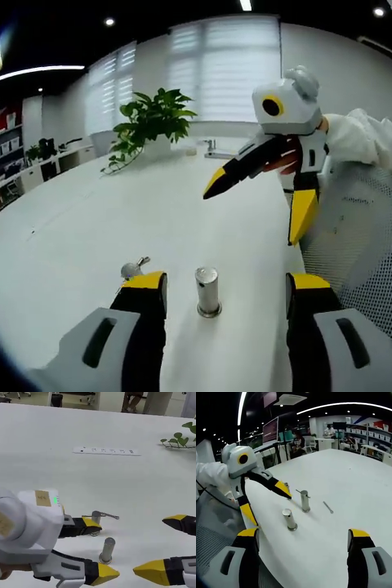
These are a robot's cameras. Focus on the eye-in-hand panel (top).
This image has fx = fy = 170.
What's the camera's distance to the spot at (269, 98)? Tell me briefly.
15.7 cm, roughly.
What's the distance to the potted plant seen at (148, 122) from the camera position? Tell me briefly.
Its depth is about 70.7 cm.
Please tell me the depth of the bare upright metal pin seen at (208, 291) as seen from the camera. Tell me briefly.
Depth: 13.4 cm.
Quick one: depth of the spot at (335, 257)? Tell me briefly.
Approximately 17.7 cm.
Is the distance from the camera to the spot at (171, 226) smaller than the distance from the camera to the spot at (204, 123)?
yes
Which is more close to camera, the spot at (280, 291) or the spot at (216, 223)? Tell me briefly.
It looks like the spot at (280, 291) is nearer.
